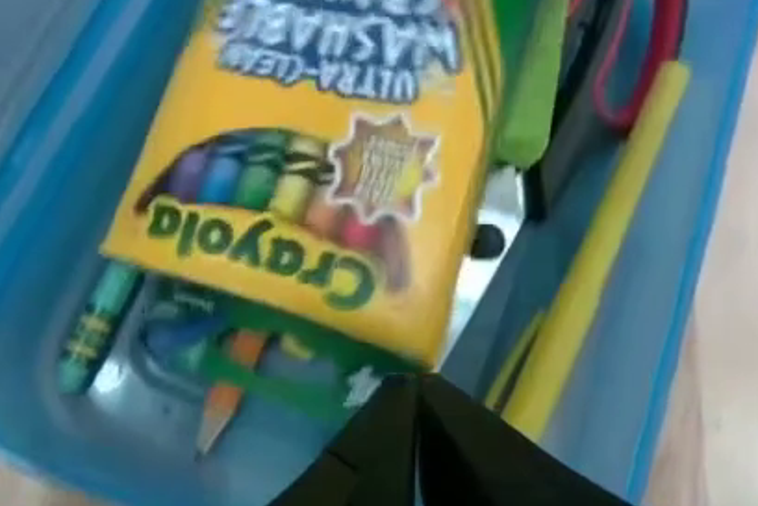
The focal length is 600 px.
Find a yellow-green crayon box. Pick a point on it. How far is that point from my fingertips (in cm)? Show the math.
Where the fingertips would meet: at (413, 401), depth ≈ 11.0 cm
Yellow-green crayon box: at (301, 199), depth ≈ 11.4 cm
Forward = object depth − fingertip depth = 11.4 − 11.0 = 0.4 cm
Right of the fingertips ≈ -2.1 cm
Down from the fingertips ≈ -3.7 cm
Straight-line distance = √(forward² + right² + down²) = √(0.4² + (-2.1)² + (-3.7)²) = 4.3 cm
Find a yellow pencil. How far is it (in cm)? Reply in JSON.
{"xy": [564, 328], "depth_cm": 15.7}
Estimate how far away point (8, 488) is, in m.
0.140
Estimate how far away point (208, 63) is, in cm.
12.3
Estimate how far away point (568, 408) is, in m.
0.168
